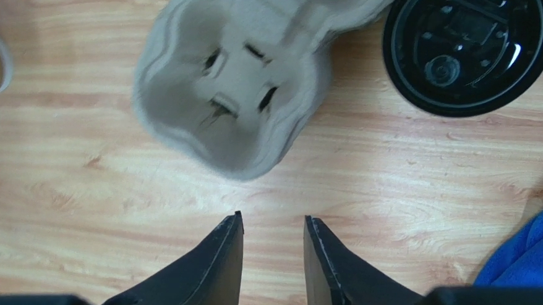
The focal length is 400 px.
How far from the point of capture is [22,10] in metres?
0.381

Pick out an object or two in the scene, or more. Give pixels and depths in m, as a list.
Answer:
- carrier (249,68): 0.272 m
- loose lid (469,35): 0.234 m

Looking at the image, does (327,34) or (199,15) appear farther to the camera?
(199,15)

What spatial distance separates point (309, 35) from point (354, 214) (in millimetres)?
181

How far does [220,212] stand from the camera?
381 mm

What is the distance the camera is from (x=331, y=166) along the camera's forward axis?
343 mm

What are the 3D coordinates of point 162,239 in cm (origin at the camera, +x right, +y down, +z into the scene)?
(-11.2, 9.0, 40.6)

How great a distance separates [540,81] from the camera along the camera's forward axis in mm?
289

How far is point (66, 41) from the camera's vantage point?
37.7cm

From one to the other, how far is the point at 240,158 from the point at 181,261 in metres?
0.159

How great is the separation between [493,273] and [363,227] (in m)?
0.110

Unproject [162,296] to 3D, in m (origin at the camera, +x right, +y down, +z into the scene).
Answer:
(-0.020, 0.027, 0.073)

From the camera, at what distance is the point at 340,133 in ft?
1.098

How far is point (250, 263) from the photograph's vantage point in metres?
0.387

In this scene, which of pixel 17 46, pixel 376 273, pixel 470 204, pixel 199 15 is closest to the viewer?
pixel 376 273

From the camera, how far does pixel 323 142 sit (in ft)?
1.116

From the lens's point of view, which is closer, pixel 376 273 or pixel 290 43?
pixel 376 273

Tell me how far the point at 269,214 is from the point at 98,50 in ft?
0.718
